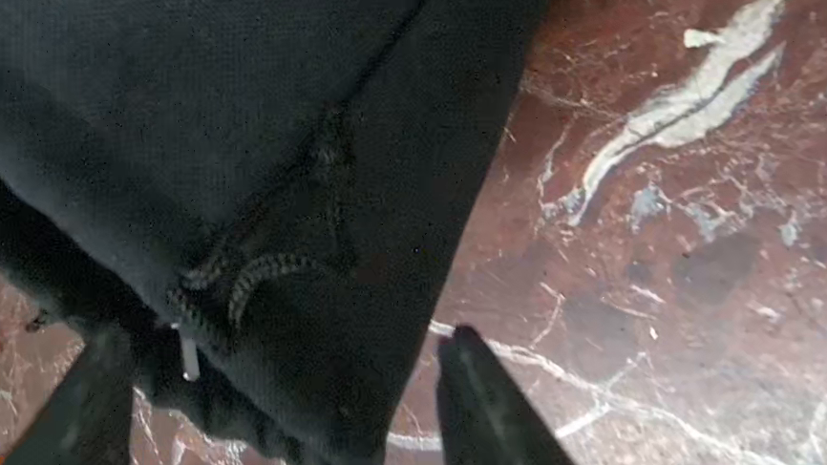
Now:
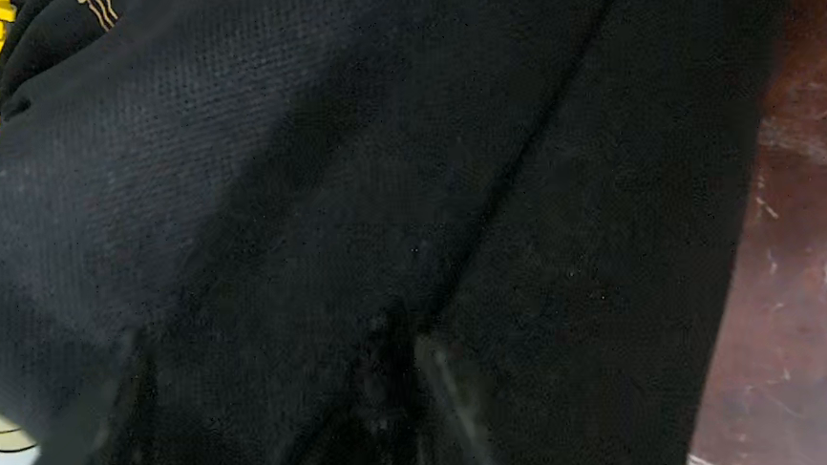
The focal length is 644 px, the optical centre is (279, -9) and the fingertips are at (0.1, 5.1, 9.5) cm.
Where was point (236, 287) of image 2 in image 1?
[190, 86]
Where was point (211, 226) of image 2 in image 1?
[177, 37]
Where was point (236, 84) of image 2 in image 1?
out of view
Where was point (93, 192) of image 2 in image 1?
out of view
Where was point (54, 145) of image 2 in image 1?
out of view
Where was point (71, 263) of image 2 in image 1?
[59, 46]
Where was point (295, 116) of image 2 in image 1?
out of view
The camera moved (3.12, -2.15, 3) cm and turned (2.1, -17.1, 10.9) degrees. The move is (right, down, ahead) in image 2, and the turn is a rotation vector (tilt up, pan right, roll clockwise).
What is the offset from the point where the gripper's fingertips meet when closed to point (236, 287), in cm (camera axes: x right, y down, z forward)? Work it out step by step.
Same point in image 1: (190, 86)
Lens distortion: small
With the camera's turn undone = (190, 86) rotated by (-2.1, 17.1, -10.9) degrees = (405, 108)
Disparity in y = 108 - 287 = -179 px
Pixels from centre = 108 - (-9) = 117 px
Depth = (focal length * move down - pixels from centre * move ahead) / disparity = (644 * (-2.15) - 117 * 3) / (-179) = (-1384.6 - 351) / (-179) = -1735.6 / (-179) = 9.7 cm
Right of the camera ~ -0.6 cm
Down from the camera ~ 4.1 cm
From the fingertips = (right, down, depth) - fingertips = (-0.6, 4.1, 9.7) - (0.1, 5.1, 9.5) = (-0.7, -1.0, 0.2) cm
Would closing now pinch that exact spot? maybe
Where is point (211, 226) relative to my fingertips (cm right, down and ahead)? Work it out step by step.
Same point in image 1: (177, 37)
Lens distortion: small
With the camera's turn undone = (177, 37) rotated by (-2.1, 17.1, -10.9) degrees = (382, 61)
Disparity in x = 382 - 211 = 171 px
Pixels from centre = 382 - 279 = 103 px
Depth = (focal length * move right - pixels from centre * move ahead) / disparity = (644 * 3.12 - 103 * 3) / 171 = (2009.28 - 309) / 171 = 1700.28 / 171 = 9.9 cm
Right of the camera ~ -1.0 cm
Down from the camera ~ 3.4 cm
From the fingertips = (right, down, depth) - fingertips = (-1.0, 3.4, 9.9) - (0.1, 5.1, 9.5) = (-1.1, -1.7, 0.4) cm
Would closing now pinch that exact spot? maybe
